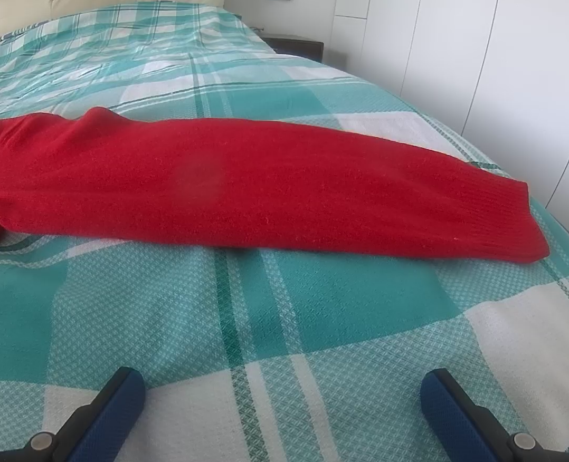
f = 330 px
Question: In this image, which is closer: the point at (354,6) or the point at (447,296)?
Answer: the point at (447,296)

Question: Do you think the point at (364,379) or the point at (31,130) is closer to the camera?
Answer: the point at (364,379)

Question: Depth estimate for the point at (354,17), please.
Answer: 141.4 centimetres

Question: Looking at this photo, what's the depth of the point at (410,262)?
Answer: 13.8 centimetres

